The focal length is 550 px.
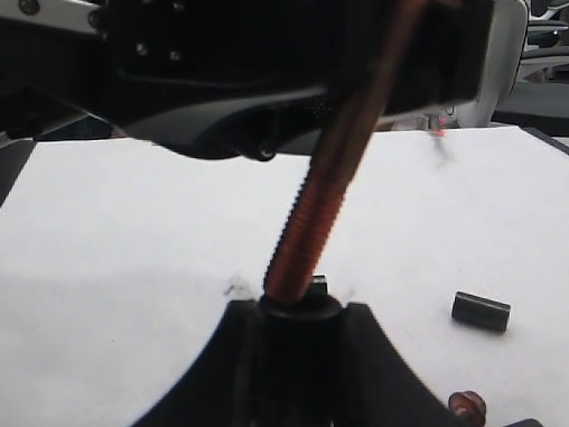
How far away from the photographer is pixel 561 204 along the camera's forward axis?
20.25 inches

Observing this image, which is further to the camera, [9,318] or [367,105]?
[9,318]

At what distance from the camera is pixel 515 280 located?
396 millimetres

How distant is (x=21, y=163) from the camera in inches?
22.39

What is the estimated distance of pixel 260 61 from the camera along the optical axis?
0.10m

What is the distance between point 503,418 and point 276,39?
256 millimetres

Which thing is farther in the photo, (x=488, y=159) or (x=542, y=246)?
(x=488, y=159)

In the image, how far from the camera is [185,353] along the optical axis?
1.049 ft

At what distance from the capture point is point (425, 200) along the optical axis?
20.23 inches

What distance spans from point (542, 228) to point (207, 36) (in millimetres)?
430

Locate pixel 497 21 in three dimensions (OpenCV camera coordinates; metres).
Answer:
(0.424, -0.381, 1.072)

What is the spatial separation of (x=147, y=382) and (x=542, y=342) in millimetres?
235

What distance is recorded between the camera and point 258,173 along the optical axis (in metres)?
0.56

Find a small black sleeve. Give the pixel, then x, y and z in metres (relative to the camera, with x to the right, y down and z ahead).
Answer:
(482, 311), at (0.123, 0.061, 0.341)

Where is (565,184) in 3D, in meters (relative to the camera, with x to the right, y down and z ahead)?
(0.289, -0.030, 0.559)

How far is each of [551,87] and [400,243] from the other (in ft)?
7.12

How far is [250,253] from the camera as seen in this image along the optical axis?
419 millimetres
